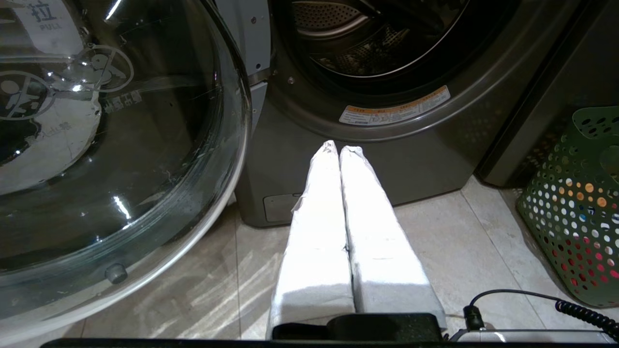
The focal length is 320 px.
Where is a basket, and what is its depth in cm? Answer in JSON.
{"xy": [576, 208], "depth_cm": 68.2}
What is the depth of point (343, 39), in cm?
101.3
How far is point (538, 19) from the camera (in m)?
0.569
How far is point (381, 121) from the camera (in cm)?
66.5
